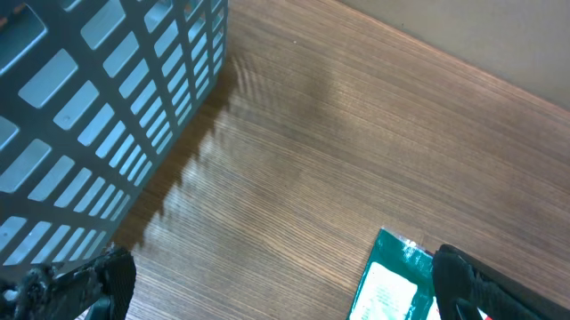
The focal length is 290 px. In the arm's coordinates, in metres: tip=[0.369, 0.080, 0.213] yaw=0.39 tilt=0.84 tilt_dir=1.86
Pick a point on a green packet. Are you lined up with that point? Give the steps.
Green packet: at (394, 294)
Spot straight below the gripper: (260, 270)
Error right in the image: about 0.141 m
Error up in the image: about -0.023 m
Image right, in the arm's axes = (cos(yaw), sin(yaw)) = (cos(0.39), sin(0.39)) = (0.925, 0.380)
Image up, in the arm's axes = (-sin(yaw), cos(yaw)) = (-0.380, 0.925)
Move = error right * image right + error up * image up = 0.141 * (0.925, 0.380) + (-0.023) * (-0.380, 0.925) = (0.139, 0.032) m
New position = tip + move = (0.369, 0.080) + (0.139, 0.032) = (0.508, 0.112) m
Distance to move = sqrt(0.139^2 + 0.032^2) = 0.143 m
Lined up (within 0.02 m)? 0.143 >= 0.02, so no
